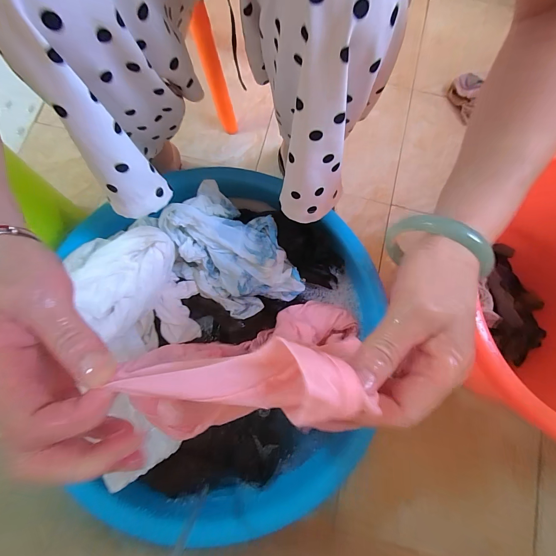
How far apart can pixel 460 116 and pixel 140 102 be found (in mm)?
691

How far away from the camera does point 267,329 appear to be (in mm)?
453

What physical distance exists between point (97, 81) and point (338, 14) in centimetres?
18.9

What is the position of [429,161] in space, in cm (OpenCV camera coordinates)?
(33.2, -25.4, 66.4)

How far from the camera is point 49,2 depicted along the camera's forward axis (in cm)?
18.4

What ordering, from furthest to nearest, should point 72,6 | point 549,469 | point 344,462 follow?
point 549,469 → point 344,462 → point 72,6

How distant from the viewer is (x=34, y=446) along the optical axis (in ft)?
0.45

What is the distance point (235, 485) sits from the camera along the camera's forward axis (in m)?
0.41

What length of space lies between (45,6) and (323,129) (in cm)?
20.1

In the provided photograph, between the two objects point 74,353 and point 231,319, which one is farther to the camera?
point 231,319

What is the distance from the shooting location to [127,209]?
32.7 centimetres

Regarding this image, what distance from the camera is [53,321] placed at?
0.501 ft

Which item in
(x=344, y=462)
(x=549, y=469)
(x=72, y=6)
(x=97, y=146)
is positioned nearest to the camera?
(x=72, y=6)

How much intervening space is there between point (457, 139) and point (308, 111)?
581 millimetres

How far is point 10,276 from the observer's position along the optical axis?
0.502 feet

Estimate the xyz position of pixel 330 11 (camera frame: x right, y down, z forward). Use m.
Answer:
(0.033, -0.168, 0.191)

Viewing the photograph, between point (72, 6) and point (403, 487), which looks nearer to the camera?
point (72, 6)

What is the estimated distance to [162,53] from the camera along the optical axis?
276 mm

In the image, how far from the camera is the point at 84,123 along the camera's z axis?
245 mm

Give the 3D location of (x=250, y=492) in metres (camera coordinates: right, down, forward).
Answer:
(-0.037, 0.287, 0.407)

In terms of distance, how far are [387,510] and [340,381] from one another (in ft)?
1.89

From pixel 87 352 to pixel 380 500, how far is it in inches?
23.97
